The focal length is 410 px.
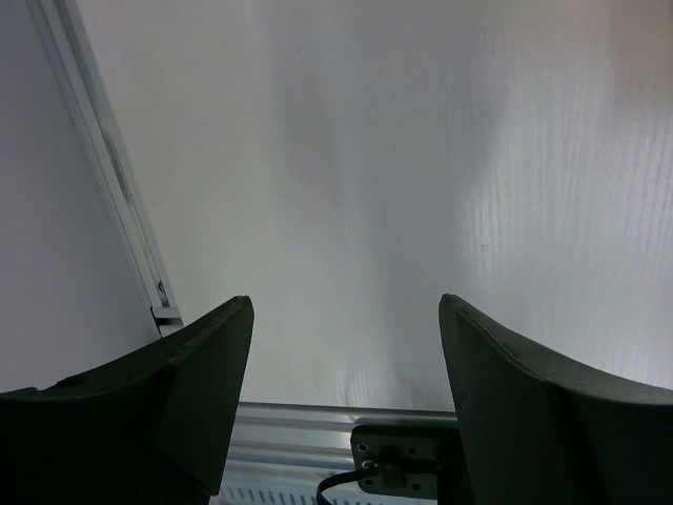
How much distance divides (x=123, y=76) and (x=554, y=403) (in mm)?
297

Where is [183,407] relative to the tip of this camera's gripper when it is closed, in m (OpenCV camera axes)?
(-0.035, 0.014, -0.062)

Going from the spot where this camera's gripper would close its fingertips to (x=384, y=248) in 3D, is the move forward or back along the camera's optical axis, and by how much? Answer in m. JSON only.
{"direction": "forward", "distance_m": 0.120}

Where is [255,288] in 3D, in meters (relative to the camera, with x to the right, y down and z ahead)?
(-0.065, 0.027, 0.307)

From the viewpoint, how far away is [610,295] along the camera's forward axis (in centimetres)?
24.8

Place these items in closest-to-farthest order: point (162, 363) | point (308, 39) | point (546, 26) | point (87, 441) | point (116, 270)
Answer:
1. point (87, 441)
2. point (162, 363)
3. point (546, 26)
4. point (308, 39)
5. point (116, 270)

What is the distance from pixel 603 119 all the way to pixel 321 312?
20.9 cm

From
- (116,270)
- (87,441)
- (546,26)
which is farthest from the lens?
(116,270)

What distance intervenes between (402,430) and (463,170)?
212mm

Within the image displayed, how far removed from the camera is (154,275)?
1.121 ft

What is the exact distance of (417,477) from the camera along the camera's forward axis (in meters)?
0.34

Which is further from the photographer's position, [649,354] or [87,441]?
[649,354]

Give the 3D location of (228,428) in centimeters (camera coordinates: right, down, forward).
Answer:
(-3.3, 5.2, 12.0)

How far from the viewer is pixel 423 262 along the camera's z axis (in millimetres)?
267

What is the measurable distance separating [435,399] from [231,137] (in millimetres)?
238

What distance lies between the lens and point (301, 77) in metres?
0.24

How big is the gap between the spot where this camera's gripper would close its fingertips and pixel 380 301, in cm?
14.0

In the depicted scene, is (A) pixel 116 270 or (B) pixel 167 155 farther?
(A) pixel 116 270

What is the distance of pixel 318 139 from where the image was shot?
25.0 cm

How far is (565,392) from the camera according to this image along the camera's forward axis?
0.208ft

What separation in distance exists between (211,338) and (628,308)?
254 mm

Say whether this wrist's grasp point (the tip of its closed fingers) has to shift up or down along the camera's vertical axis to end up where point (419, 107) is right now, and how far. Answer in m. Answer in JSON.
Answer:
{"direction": "up", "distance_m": 0.101}

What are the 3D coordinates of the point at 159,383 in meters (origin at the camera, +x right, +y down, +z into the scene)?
(-0.034, 0.025, 0.077)

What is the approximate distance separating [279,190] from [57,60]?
0.620 feet

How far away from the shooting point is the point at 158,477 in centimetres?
7.7

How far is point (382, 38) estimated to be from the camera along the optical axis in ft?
0.72

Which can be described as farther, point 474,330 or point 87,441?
point 474,330
